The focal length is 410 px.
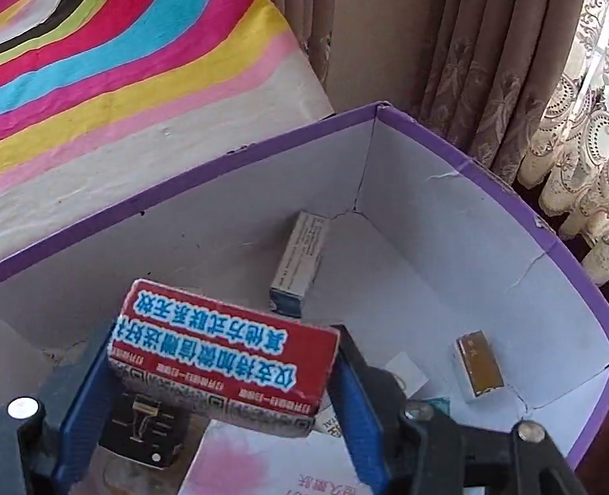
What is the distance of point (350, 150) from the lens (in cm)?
28.5

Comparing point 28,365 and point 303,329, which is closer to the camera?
point 303,329

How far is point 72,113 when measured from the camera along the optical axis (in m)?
0.255

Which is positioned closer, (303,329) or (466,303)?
(303,329)

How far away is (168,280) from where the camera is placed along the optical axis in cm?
26.7

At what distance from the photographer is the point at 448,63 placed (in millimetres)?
797

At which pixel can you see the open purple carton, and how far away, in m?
[502,264], 0.249 m

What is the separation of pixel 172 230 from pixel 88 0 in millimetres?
340

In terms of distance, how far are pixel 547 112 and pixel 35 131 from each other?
98.3 centimetres

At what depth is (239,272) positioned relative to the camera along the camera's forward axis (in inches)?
11.89

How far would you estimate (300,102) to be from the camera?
0.270 meters

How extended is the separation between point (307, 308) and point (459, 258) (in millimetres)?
117

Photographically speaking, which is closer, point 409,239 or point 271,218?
point 271,218

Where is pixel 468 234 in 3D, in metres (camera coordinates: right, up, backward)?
(0.116, 0.007, -0.266)

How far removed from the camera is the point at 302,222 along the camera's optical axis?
0.984 ft

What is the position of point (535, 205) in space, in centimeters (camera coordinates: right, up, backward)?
(64.6, 10.1, -97.9)

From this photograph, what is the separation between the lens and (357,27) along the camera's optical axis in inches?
28.07

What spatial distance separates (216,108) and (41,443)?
248mm
